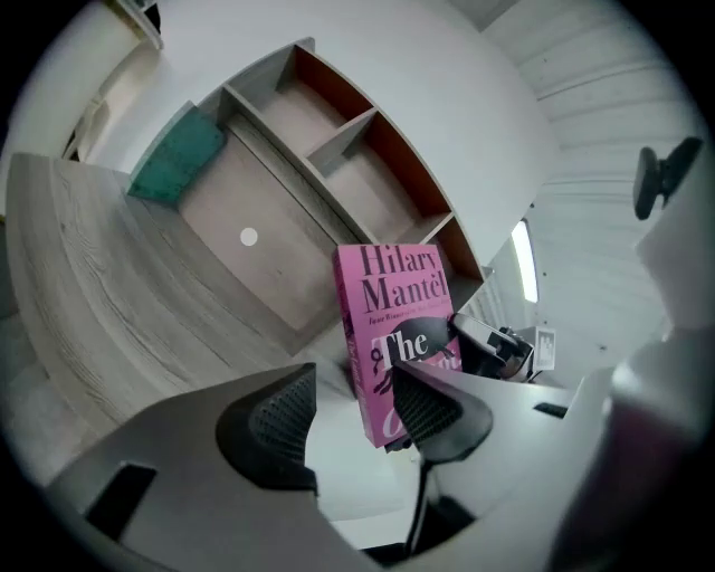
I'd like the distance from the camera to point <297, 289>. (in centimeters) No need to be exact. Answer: ~48 centimeters
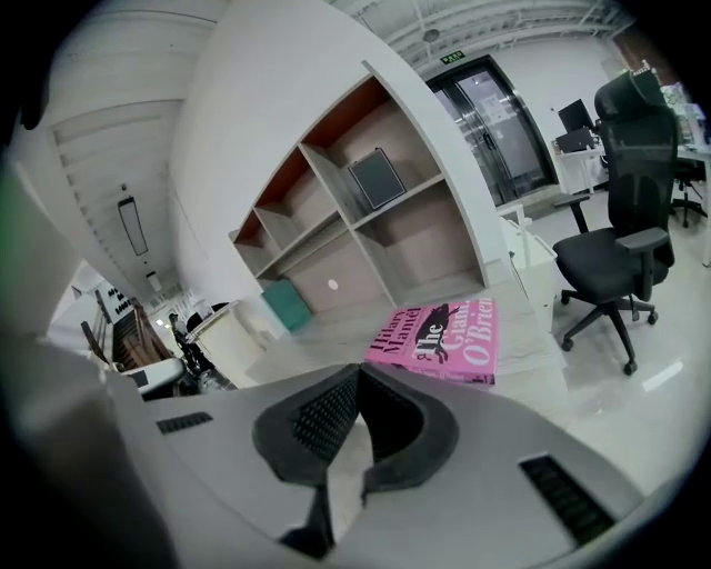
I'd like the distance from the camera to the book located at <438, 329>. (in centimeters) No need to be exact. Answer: ~29 centimeters
